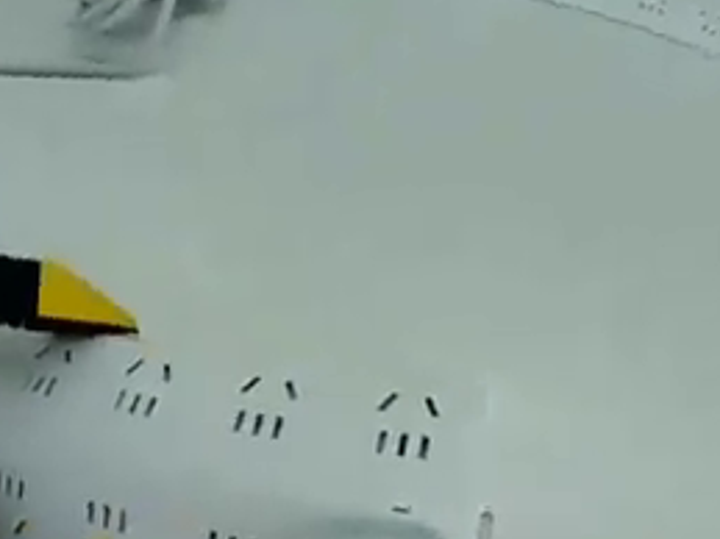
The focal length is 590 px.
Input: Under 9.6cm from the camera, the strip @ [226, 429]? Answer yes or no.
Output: no
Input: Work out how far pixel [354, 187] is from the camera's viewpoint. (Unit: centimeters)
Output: The camera is 24.6cm from pixel [354, 187].
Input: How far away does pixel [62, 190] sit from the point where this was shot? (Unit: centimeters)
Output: Looks like 27.3cm.
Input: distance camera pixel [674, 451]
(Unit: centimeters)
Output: Approximately 17.4cm.
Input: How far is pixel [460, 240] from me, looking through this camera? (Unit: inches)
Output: 8.9in or so.
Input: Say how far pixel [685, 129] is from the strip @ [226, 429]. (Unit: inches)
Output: roughly 9.5in
